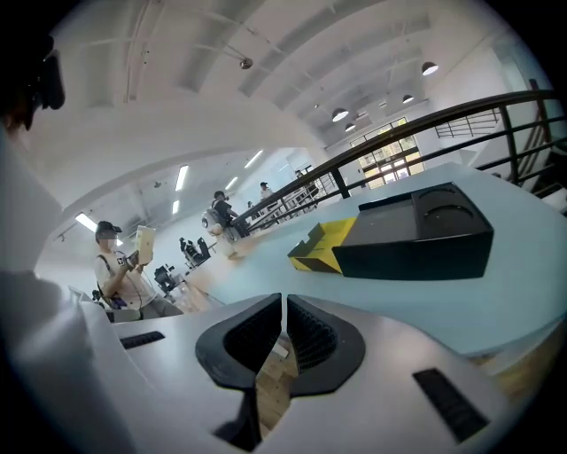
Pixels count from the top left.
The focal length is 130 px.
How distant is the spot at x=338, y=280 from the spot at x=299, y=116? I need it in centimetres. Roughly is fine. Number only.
593

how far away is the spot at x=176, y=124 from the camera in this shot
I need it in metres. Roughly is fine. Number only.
1.31

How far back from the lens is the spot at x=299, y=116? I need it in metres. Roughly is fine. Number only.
4.25

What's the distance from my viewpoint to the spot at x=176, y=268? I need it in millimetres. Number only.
4508

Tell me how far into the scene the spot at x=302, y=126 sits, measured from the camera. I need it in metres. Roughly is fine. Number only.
4.57

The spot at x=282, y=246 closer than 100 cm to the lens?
Yes

